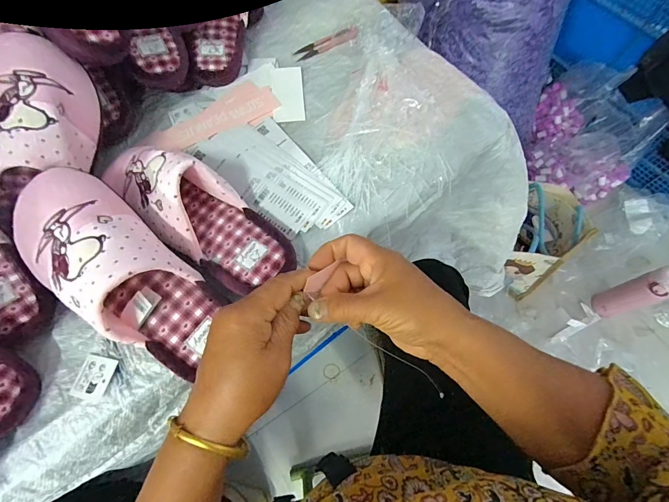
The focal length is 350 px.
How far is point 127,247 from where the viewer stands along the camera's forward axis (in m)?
0.300

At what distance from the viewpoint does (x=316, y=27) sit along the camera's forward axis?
53.5 centimetres

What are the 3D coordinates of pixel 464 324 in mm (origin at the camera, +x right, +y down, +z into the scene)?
(98, 55, 264)

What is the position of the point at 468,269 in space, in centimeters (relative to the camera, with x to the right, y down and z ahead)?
(27.0, 3.8, 70.5)

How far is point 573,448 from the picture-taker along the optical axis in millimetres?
257

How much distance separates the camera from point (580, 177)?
953 mm

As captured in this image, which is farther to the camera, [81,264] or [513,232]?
[513,232]

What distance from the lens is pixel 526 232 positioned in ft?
2.816

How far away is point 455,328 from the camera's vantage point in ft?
0.859

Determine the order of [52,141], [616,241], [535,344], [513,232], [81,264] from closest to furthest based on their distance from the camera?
[81,264]
[52,141]
[513,232]
[535,344]
[616,241]

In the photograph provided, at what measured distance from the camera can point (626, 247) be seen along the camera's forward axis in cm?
92.7

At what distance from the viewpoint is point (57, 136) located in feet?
1.128

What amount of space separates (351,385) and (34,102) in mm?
764

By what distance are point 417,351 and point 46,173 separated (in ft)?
1.238

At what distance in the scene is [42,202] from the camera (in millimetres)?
316

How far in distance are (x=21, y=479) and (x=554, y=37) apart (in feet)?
3.954

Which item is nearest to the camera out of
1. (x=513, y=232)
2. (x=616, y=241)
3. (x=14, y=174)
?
(x=14, y=174)

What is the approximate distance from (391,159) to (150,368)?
36.0 cm

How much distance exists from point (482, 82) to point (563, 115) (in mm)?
307

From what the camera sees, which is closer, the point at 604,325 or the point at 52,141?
the point at 52,141

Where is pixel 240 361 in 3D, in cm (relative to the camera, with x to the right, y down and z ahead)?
(-6.5, 7.7, 24.2)

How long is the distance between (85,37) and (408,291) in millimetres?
424

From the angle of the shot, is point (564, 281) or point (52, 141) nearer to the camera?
point (52, 141)
